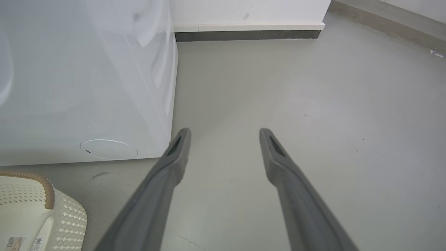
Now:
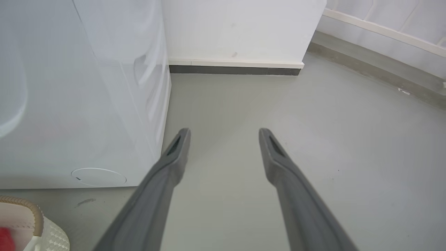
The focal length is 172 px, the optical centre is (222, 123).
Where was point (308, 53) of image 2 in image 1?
[328, 13]
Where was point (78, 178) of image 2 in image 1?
[88, 151]
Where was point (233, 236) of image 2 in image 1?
[250, 207]
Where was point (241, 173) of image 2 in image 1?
[257, 144]
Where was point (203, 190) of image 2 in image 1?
[217, 162]
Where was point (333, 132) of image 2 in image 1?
[358, 99]
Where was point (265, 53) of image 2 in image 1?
[280, 13]
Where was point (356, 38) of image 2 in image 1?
out of view
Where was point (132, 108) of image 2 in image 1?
[135, 70]
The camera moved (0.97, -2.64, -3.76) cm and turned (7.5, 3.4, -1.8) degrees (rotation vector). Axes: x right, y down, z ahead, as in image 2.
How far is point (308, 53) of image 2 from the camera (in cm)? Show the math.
Match in image 1: (328, 13)
Lens distortion: small
Without the rotation = (328, 13) rotated by (-7.5, -3.4, 1.8) degrees = (311, 48)
Disparity in y = 48 - 53 = -5 px, too small to triangulate
Depth by eye ≈ 118.5 cm
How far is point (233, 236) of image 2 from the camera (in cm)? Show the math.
Match in image 1: (250, 207)
Lens distortion: small
Without the rotation = (250, 207) rotated by (-7.5, -3.4, 1.8) degrees = (238, 237)
Disparity in x = 238 - 233 = 5 px, too small to triangulate
Depth by eye ≈ 41.7 cm
